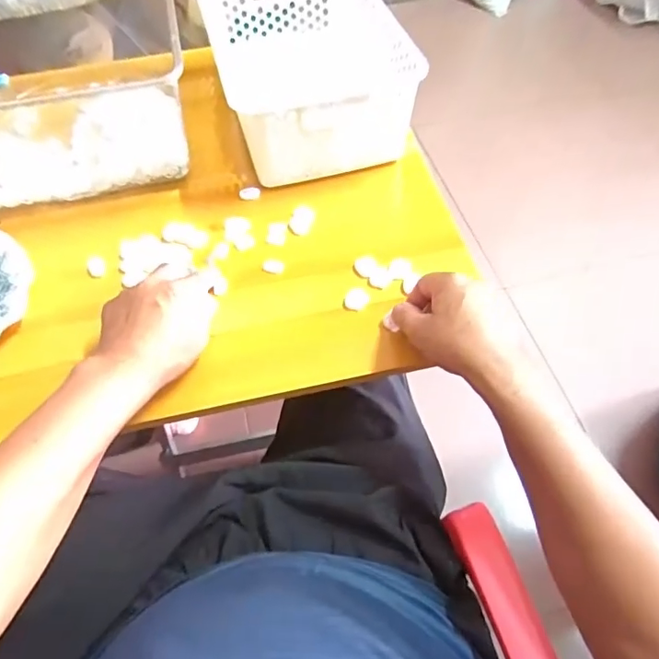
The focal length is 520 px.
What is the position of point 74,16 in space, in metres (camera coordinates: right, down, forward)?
(-0.504, -0.619, 1.021)

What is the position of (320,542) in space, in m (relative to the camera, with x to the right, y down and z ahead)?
(-0.007, 0.178, 0.432)

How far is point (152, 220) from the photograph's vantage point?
1.909 feet

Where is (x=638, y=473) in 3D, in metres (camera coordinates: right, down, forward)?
(0.524, 0.244, 0.877)

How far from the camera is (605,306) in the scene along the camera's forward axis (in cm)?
107.4

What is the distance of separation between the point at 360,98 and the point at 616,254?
0.885m

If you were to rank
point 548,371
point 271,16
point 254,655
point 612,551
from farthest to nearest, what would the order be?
point 548,371 → point 271,16 → point 612,551 → point 254,655

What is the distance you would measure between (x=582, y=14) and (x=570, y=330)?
1271mm

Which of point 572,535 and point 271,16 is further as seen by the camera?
point 271,16

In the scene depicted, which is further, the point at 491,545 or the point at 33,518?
the point at 491,545

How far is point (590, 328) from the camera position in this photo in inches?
42.03

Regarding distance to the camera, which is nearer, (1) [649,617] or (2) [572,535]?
(1) [649,617]

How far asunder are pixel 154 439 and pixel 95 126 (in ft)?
1.601

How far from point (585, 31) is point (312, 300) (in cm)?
176.6

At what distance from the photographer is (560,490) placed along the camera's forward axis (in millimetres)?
335

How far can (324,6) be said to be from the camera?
2.354 feet

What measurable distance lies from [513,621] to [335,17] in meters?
0.751

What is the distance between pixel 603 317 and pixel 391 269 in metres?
0.737

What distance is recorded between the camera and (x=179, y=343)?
0.433 m

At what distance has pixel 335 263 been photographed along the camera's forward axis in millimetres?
536

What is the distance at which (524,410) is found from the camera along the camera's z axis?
0.352 m

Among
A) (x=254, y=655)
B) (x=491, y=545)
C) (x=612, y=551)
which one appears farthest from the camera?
(x=491, y=545)

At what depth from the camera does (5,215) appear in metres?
0.589
